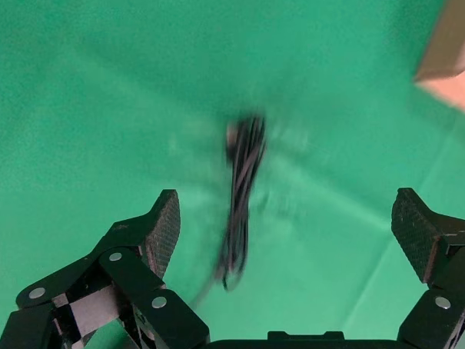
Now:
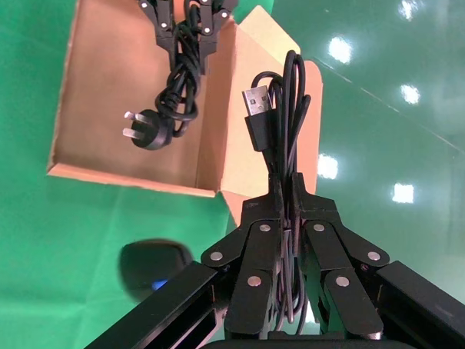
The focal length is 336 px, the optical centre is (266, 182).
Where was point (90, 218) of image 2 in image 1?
[429, 139]
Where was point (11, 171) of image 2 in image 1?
[387, 70]
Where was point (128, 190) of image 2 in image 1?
[464, 118]
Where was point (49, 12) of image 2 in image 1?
out of view
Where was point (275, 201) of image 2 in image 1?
on the gripper
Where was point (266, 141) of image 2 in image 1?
moved
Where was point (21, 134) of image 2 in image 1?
[404, 31]
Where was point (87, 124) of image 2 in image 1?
[455, 32]
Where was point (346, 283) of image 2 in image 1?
on the gripper
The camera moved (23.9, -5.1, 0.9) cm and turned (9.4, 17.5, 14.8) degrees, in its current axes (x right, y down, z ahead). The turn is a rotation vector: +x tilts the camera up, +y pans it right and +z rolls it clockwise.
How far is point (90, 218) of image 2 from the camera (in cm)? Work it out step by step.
In image 1: (429, 139)
Lens distortion: small
With the camera's turn undone = (429, 139) rotated by (-9.4, -17.5, -14.8) degrees = (307, 172)
Disparity in x = 307 − 90 = 217 px
Pixels from centre = 307 − 266 = 41 px
Depth = (focal length × move right − pixels from centre × move ahead) ÷ disparity = (336 × 23.9 − 41 × 0.9) ÷ 217 = (8030.4 − 36.9) ÷ 217 = 7993.5 ÷ 217 = 36.8 cm
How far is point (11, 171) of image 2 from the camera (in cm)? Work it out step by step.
In image 1: (387, 70)
Lens distortion: small
With the camera's turn undone = (387, 70) rotated by (-9.4, -17.5, -14.8) degrees = (255, 120)
Disparity in x = 255 − 11 = 244 px
Pixels from centre = 255 − 266 = -11 px
Depth = (focal length × move right − pixels from centre × move ahead) ÷ disparity = (336 × 23.9 − (-11) × 0.9) ÷ 244 = (8030.4 − (-9.9)) ÷ 244 = 8040.3 ÷ 244 = 33.0 cm
